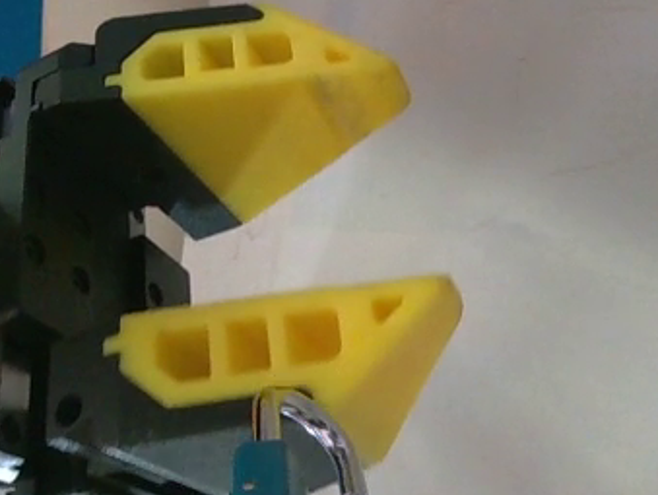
what depth is point (253, 352) at
I need it in millimeters. -> ~139 mm.
Please tell me the depth of point (550, 189) as seen from the camera. I need it in millimeters. -> ~253 mm.
Range to point (222, 383)? I need it in millimeters. -> ~131 mm.
Now determine: point (427, 486) or point (385, 10), which is farther from the camera? -> Point (385, 10).
Point (385, 484) is how far from the camera? I need it in millimeters. -> ~337 mm.
Camera distance of point (117, 28)? I need it in millimeters. -> ~181 mm.
